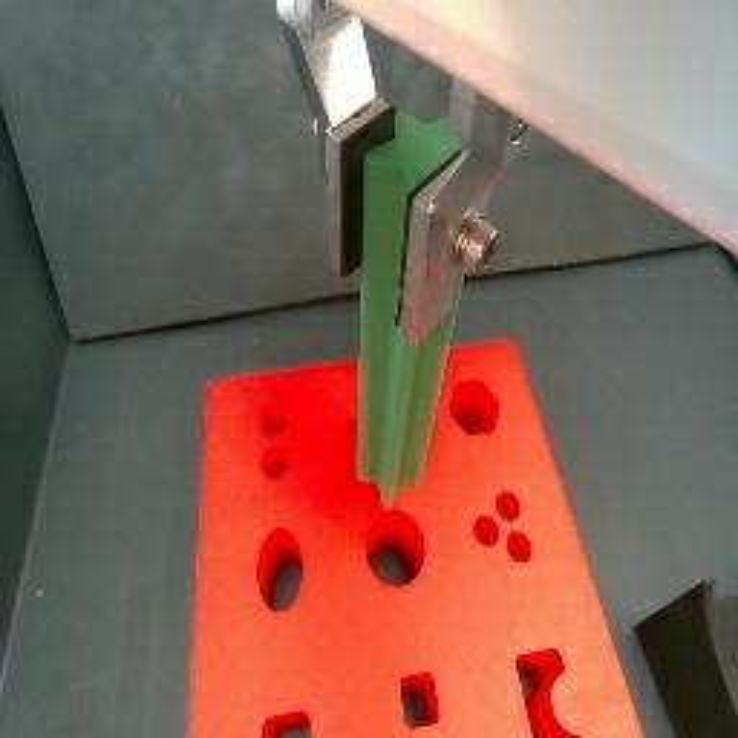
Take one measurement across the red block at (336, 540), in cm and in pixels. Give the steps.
Real size ≈ 22.9 cm
Opposite edges: (200, 540), (578, 540)
Size in pixels = 578 − 200 = 378 px
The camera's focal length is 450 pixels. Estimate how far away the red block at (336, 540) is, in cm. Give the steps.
Distance = focal length × real size / size in pixels = 450 × 22.9 / 378 = 27.3 cm
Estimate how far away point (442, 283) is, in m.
0.129
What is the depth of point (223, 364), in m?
0.391
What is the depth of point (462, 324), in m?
0.414
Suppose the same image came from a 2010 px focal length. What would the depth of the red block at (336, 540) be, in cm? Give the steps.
Distance = focal length × real size / size in pixels = 2010 × 22.9 / 378 = 121.8 cm
